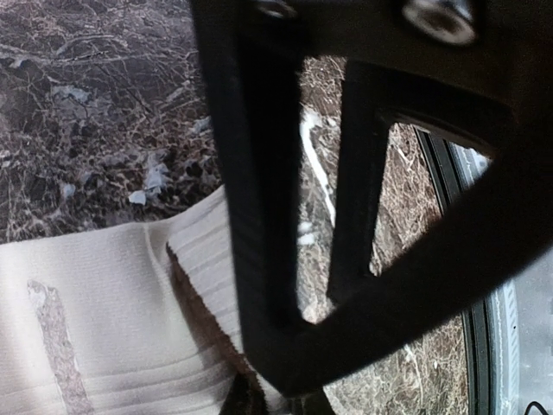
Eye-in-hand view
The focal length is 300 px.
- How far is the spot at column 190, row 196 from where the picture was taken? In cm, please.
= 10.2
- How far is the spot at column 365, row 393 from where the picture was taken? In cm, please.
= 11.7
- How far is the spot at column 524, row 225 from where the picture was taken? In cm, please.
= 2.0
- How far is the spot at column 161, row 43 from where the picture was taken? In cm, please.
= 10.9
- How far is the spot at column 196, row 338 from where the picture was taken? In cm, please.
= 8.9
